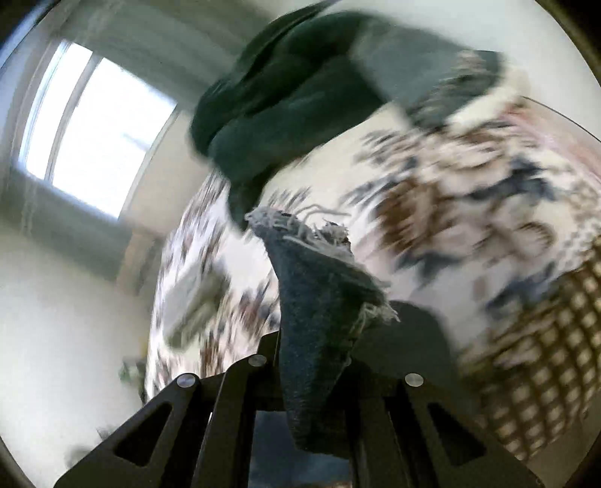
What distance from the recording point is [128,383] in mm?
1299

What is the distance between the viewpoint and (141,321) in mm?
2009

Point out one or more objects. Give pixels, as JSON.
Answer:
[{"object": "window", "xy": [94, 131]}]

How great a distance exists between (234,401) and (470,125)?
1.101 feet

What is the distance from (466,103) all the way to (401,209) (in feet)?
0.64

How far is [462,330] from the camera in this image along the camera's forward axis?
142mm

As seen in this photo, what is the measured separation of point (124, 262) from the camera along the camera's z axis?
5.947 feet

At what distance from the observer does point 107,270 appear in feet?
5.81

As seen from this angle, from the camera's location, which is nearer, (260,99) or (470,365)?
(470,365)

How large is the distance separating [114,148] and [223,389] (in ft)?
7.15

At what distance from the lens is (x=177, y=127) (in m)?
1.31

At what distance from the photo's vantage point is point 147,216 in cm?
170.6

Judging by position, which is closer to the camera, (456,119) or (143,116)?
(456,119)

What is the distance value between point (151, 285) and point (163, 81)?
195.4cm

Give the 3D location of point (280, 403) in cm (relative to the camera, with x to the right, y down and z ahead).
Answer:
(-0.6, 5.0, 6.5)

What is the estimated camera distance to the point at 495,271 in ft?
0.45

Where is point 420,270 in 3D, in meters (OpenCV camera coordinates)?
(0.112, 0.016, 0.191)
